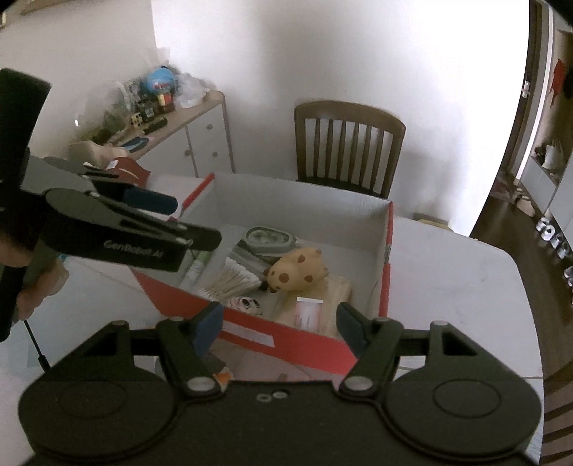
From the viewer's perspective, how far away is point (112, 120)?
30.24 inches

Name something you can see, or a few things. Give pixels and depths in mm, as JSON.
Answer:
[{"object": "yellow spotted toy animal", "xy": [297, 272], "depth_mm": 316}, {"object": "low sideboard", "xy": [193, 136], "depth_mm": 937}, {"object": "small striped roll", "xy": [247, 304], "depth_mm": 320}, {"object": "pink-and-white packet", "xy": [308, 312], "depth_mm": 281}, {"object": "white table", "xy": [448, 287], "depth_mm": 357}, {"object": "open cardboard box", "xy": [297, 339], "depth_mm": 232}]

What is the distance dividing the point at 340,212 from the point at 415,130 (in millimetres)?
832

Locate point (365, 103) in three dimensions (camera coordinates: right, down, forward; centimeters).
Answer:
(33.9, -56.4, 92.0)

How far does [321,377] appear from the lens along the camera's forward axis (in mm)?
282

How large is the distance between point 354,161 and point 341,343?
101.1cm

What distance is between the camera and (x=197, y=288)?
0.375 m

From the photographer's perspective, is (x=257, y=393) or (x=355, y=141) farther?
(x=355, y=141)

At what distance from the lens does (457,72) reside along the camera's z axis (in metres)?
0.680

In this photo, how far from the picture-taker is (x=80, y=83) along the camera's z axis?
0.639m

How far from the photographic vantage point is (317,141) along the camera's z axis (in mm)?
1082

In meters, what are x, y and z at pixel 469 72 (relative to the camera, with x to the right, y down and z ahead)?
(0.714, -0.650, 0.655)

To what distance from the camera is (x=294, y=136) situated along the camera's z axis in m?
1.125

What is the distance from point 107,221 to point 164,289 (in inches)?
6.42

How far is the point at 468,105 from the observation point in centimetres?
75.3

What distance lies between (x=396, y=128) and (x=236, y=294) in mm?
872

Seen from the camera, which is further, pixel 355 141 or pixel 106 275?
pixel 355 141

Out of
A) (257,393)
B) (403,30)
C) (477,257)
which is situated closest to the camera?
(257,393)
